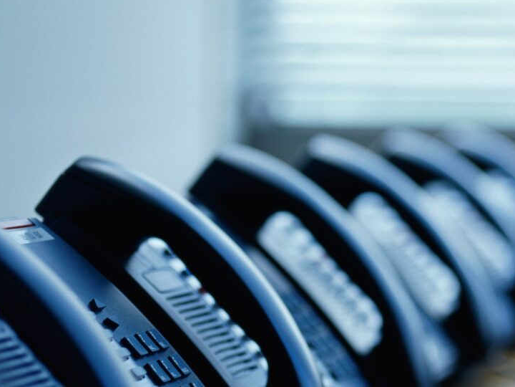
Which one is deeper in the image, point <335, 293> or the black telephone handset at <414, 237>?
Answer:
The black telephone handset at <414, 237>.
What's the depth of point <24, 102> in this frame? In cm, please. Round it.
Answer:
106 cm.
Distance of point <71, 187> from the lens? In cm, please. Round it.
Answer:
88 cm.
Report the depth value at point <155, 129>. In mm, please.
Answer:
1329 mm.
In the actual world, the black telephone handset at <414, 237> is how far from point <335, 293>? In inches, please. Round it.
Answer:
7 in.
